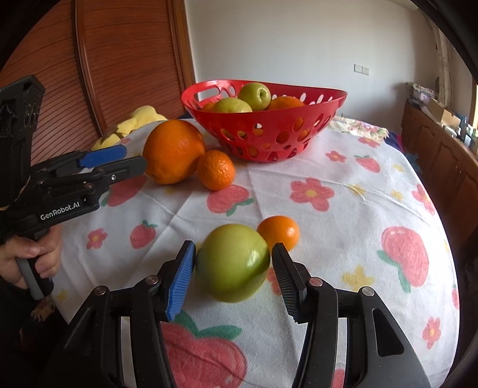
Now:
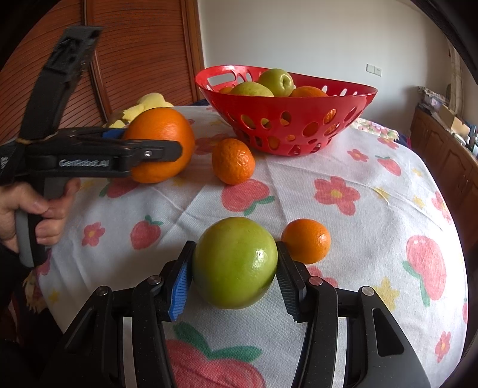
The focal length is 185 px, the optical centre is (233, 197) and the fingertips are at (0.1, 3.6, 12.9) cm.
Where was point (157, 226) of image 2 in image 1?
[153, 228]
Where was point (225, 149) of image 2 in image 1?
[208, 160]
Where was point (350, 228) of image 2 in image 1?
[323, 222]
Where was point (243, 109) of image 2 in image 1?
[222, 123]
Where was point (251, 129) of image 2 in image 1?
[231, 140]
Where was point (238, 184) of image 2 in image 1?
[222, 189]
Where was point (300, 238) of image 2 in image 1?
[270, 232]
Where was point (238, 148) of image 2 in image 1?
[219, 158]
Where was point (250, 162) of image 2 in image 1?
[230, 169]
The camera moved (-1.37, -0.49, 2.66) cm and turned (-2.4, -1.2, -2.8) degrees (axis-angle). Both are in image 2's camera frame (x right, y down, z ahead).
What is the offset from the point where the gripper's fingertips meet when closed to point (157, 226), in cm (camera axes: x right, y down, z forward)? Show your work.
Same point in image 1: (153, 228)
Lens distortion: too large to triangulate
Depth by eye ≈ 15.8 cm
Right of the camera ≈ -7.0 cm
Down from the camera ≈ 2.7 cm
From the fingertips = (right, down, depth) − fingertips = (-7.0, 2.7, 15.8) − (0.1, 3.6, 12.9) = (-7.1, -0.9, 2.9) cm
Between the fingers? no
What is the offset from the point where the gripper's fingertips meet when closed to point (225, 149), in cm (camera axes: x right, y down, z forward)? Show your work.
Same point in image 1: (208, 160)
Lens distortion: too large to triangulate
Depth by eye ≈ 16.8 cm
Right of the camera ≈ -0.8 cm
Down from the camera ≈ -4.5 cm
From the fingertips = (right, down, depth) − fingertips = (-0.8, -4.5, 16.8) − (0.1, 3.6, 12.9) = (-0.9, -8.1, 3.9) cm
Between the fingers? no
